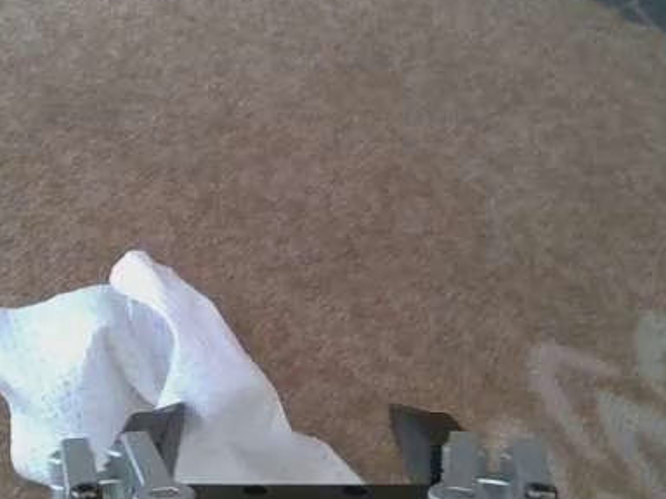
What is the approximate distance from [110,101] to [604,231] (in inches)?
10.34

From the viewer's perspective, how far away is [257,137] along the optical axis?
353 mm

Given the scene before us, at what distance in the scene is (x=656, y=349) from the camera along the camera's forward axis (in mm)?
321

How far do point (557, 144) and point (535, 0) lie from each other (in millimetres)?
142

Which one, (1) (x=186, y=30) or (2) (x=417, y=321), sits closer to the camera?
(2) (x=417, y=321)

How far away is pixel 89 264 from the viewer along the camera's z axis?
0.286 meters

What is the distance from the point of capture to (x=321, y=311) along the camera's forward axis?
29.7 cm

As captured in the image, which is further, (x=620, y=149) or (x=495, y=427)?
(x=620, y=149)

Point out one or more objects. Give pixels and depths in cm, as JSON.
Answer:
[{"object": "crumpled tissue", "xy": [125, 361], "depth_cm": 24.2}, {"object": "floor", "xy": [489, 162], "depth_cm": 37.6}]

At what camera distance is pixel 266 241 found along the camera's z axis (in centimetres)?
31.3

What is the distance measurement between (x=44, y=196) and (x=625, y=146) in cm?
31.6

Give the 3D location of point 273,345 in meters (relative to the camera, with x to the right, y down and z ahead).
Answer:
(-0.025, 0.040, 0.282)

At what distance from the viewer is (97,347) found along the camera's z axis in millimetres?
239

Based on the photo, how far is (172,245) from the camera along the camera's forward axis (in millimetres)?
301

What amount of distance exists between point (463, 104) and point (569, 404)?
7.26 inches

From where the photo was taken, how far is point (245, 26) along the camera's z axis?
1.336 feet

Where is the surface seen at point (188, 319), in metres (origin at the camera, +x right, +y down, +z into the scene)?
(-0.054, 0.026, 0.247)
